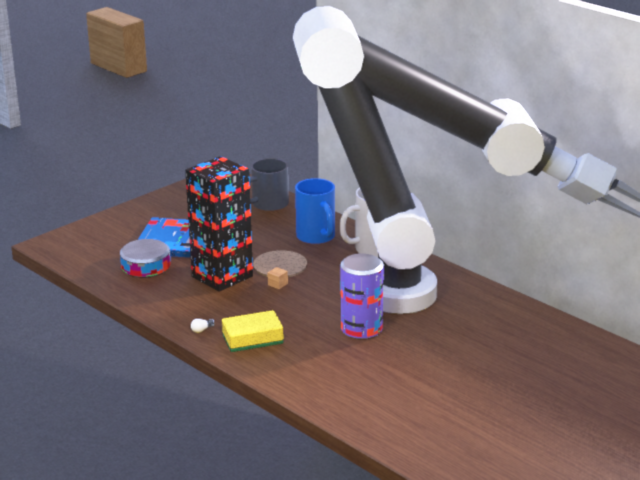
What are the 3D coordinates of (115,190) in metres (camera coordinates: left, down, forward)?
(0.677, -0.164, 4.544)

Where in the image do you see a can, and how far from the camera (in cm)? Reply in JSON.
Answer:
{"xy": [145, 258], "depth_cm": 232.4}

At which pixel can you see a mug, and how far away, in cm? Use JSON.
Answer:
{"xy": [269, 184], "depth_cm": 253.7}

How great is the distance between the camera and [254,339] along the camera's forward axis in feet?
6.966

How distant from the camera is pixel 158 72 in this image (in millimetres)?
5525

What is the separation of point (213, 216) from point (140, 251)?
188 mm

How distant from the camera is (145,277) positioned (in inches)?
91.92

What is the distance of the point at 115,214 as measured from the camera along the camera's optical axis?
8.378 ft

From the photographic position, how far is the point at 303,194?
7.889 feet

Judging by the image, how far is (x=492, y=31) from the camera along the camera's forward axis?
249.3 centimetres

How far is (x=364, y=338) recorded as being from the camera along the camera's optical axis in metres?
2.146

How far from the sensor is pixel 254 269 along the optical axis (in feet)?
7.737

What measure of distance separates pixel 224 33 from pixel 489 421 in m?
4.206

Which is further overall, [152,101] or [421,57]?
[152,101]

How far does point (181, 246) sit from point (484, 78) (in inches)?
25.37

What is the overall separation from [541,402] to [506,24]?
2.562 feet

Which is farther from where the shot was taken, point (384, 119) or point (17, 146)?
point (17, 146)

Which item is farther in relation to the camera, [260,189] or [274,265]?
[260,189]

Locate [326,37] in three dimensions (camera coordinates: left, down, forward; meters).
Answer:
(-0.009, -0.294, 1.996)
